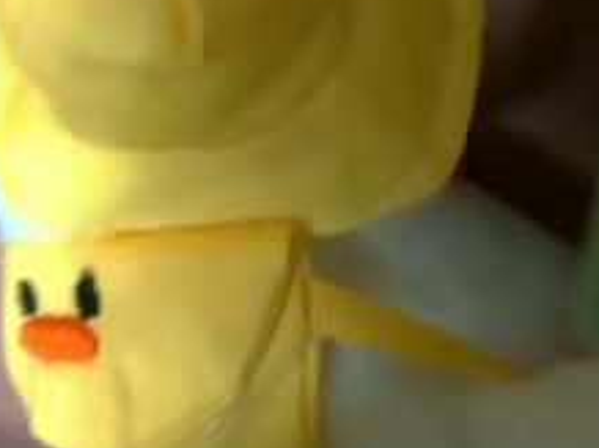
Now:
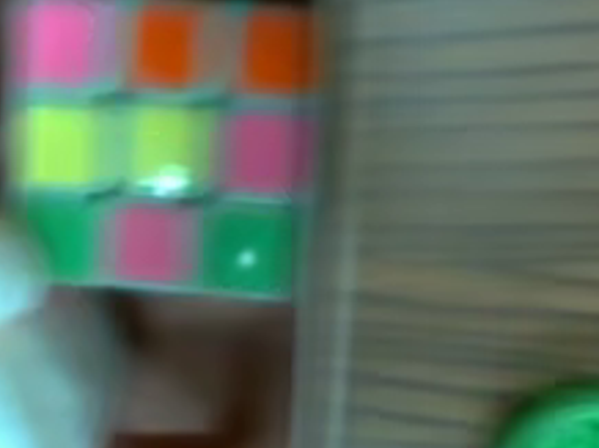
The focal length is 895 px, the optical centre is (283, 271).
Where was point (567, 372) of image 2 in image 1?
out of view
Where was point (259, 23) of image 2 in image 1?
out of view
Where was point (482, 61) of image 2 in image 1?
out of view
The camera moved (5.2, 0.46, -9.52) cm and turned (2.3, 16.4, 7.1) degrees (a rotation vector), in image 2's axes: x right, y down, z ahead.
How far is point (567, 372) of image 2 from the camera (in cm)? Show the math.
Match in image 1: out of view, so can't triangulate
Depth ≈ 23.7 cm
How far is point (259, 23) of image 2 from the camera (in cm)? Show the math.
Match in image 1: out of view, so can't triangulate
Depth ≈ 16.3 cm
